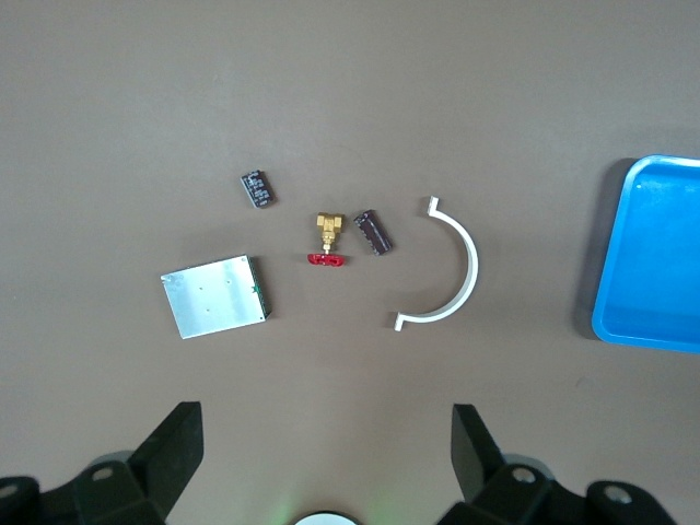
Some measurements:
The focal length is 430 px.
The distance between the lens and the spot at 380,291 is 24.8 inches.
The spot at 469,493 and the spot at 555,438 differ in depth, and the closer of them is the spot at 469,493.
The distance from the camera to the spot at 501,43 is 21.9 inches.
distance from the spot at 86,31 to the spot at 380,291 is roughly 21.3 inches
